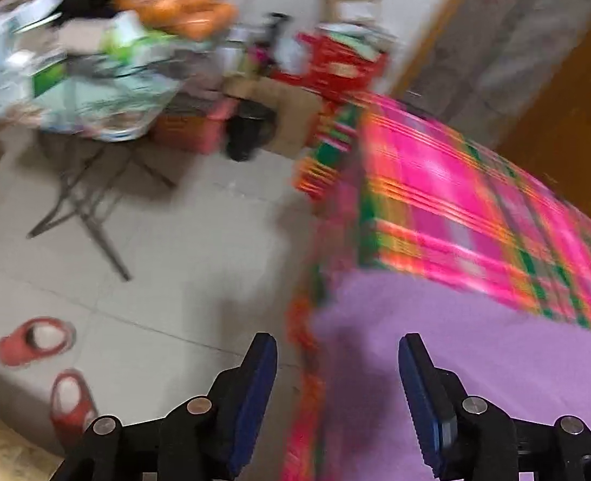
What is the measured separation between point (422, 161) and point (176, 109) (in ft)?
3.238

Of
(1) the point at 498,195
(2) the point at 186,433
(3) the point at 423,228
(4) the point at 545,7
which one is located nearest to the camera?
(2) the point at 186,433

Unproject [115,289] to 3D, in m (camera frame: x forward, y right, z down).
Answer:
(0.856, -0.525, 0.132)

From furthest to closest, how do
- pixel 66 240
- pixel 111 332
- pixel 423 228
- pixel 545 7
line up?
1. pixel 545 7
2. pixel 66 240
3. pixel 111 332
4. pixel 423 228

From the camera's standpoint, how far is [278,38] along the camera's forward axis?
1.265 metres

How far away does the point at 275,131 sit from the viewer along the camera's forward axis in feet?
4.480

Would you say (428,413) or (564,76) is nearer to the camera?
(428,413)

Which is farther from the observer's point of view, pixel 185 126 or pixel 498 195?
pixel 185 126

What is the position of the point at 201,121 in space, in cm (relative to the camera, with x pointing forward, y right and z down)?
(115.3, -35.9, -43.9)

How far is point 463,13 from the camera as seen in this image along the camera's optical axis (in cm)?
123.7

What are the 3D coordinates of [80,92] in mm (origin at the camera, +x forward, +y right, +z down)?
(451, -381, -254)

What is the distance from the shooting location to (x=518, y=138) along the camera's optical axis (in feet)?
5.050

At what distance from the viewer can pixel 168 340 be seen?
0.826 metres

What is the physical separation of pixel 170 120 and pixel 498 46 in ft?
5.407

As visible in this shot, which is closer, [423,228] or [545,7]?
[423,228]

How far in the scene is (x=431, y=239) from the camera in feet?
0.872

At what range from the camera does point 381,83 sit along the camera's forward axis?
4.538 feet

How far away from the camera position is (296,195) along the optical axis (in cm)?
132.2

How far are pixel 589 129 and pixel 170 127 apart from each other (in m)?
1.767

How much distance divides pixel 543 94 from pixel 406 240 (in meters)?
1.896

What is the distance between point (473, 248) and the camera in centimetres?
27.9

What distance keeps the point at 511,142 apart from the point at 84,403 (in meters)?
2.248

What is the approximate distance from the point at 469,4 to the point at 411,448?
184.0 cm
